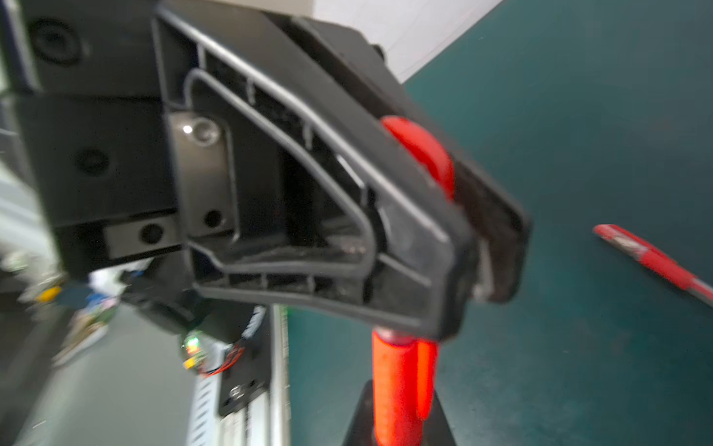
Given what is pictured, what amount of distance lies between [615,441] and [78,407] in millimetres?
731

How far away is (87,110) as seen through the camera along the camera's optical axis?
0.09 meters

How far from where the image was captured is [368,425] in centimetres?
7.8

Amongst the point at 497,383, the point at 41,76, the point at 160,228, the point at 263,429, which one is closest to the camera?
the point at 41,76

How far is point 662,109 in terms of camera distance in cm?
26.9

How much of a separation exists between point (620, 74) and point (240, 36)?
1.340 feet

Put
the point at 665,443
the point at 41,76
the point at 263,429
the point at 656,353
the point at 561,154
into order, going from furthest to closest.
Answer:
the point at 263,429, the point at 561,154, the point at 656,353, the point at 665,443, the point at 41,76

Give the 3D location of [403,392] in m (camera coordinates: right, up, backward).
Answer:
(0.010, -0.031, -0.065)

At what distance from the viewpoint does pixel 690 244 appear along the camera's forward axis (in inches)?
8.01

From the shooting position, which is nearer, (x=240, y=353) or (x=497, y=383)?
(x=497, y=383)

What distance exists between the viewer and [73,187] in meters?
0.09

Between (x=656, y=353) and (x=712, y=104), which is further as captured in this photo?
(x=712, y=104)

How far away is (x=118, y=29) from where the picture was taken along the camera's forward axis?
0.08 metres

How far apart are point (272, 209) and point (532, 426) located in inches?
8.41

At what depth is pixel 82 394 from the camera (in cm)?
59.8

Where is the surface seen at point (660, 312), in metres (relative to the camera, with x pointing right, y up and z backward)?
(0.198, -0.054, -0.195)

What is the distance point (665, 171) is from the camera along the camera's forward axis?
0.24m

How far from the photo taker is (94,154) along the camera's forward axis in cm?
8.9

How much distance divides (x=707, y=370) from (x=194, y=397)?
18.99 inches

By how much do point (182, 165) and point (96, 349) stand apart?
2.527ft

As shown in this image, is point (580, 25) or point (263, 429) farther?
point (580, 25)

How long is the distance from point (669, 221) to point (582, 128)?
0.418ft

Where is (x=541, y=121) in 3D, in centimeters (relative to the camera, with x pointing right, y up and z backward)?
(21.0, 10.7, -34.8)
